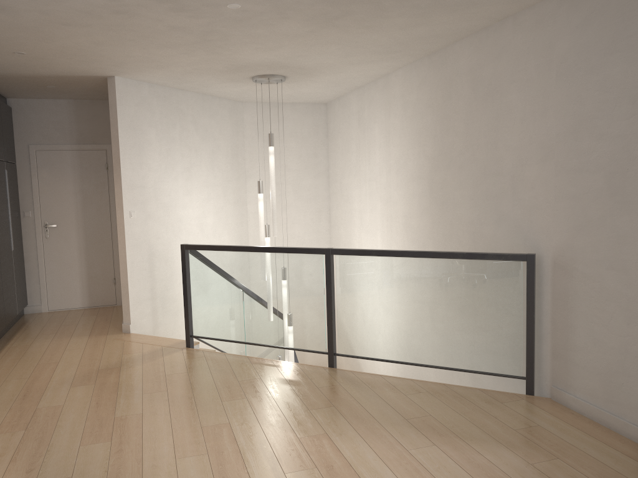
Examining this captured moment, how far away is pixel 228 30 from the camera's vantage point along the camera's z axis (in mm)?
4162

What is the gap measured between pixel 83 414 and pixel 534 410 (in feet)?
9.98

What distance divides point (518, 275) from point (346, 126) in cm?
399

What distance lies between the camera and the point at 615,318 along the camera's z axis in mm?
3260

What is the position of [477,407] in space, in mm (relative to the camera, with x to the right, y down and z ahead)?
(1063, 1134, 3703)

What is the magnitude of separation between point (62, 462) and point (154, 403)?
883 mm

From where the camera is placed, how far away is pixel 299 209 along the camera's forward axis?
26.3ft

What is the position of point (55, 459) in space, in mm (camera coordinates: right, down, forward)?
(-1510, 1264, 3170)

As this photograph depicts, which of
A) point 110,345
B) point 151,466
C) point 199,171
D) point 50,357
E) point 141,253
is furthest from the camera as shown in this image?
point 199,171

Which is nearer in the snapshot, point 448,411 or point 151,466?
point 151,466

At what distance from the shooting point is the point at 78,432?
3.51 meters

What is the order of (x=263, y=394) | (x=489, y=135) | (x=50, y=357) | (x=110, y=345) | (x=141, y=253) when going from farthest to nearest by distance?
(x=141, y=253) → (x=110, y=345) → (x=50, y=357) → (x=489, y=135) → (x=263, y=394)

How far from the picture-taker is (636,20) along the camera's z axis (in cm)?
301

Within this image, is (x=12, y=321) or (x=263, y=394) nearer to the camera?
(x=263, y=394)

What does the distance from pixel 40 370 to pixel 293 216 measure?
4.10 meters

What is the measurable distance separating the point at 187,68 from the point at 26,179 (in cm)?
297

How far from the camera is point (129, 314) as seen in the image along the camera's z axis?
5908mm

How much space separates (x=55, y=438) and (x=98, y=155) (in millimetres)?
4554

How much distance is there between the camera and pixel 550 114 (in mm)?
3679

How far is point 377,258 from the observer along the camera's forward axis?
14.3 feet

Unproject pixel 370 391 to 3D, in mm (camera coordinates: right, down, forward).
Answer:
(377, 1121, 4050)

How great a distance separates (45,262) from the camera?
707 cm
